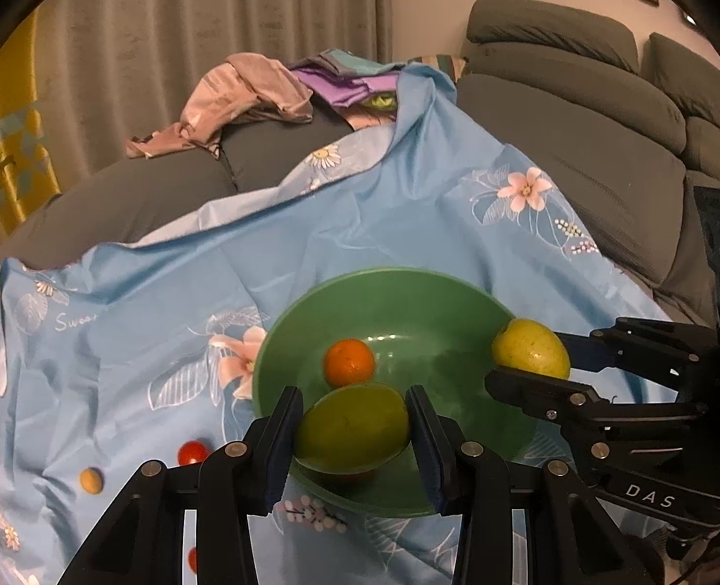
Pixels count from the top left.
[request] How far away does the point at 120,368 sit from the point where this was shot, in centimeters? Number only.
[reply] 27.1
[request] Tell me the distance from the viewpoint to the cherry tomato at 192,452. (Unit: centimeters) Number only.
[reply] 19.1
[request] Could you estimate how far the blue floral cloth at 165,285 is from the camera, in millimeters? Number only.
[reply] 398
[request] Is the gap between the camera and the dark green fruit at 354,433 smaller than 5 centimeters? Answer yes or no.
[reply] No
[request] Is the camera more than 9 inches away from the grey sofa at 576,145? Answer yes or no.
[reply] Yes
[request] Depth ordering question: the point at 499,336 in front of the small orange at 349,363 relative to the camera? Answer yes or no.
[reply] Yes
